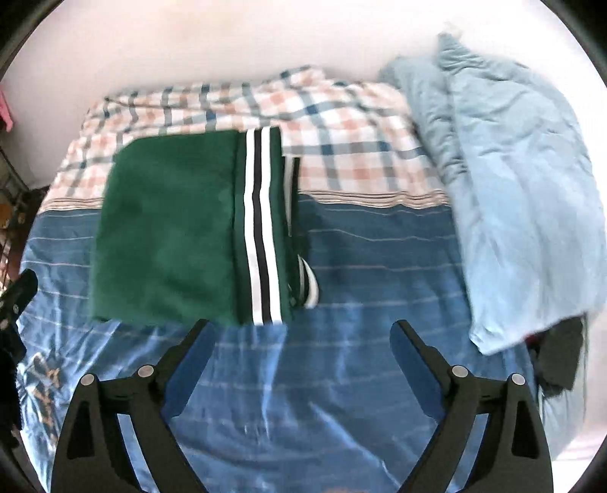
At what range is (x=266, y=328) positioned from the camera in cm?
42.7

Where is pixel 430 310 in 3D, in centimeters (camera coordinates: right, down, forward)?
(29.4, 12.3, 47.1)

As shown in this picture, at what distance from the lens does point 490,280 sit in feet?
1.239

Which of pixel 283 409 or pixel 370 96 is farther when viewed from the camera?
pixel 370 96

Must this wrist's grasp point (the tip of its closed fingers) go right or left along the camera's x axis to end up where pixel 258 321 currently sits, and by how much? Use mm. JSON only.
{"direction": "left", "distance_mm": 68}

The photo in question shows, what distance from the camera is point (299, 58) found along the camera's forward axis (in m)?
0.617

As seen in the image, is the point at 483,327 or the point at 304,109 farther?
the point at 304,109

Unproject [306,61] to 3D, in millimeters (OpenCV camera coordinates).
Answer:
(13, -719, 629)

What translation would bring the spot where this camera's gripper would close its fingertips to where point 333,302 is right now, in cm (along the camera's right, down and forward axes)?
(6.0, 5.4, 33.3)

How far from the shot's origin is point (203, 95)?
0.682m

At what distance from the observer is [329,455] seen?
0.337 m

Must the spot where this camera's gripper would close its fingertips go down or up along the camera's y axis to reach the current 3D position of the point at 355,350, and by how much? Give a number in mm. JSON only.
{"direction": "down", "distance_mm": 150}

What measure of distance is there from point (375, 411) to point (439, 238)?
0.458 meters

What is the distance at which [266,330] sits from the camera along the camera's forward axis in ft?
1.394

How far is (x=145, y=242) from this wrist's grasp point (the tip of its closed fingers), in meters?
0.327

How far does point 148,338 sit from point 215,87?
88.1 centimetres

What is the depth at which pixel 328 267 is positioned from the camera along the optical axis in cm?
49.6

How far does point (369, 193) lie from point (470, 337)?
451 millimetres

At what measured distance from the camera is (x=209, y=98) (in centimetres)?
68.1

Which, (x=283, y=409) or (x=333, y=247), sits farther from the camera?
(x=333, y=247)

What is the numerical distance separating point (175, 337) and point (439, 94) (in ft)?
3.019

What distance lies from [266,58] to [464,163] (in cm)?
74.1

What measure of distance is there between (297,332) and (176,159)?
1.296ft

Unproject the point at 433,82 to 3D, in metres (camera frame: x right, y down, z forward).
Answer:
(0.399, -0.536, 0.478)

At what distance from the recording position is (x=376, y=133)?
2.004 ft
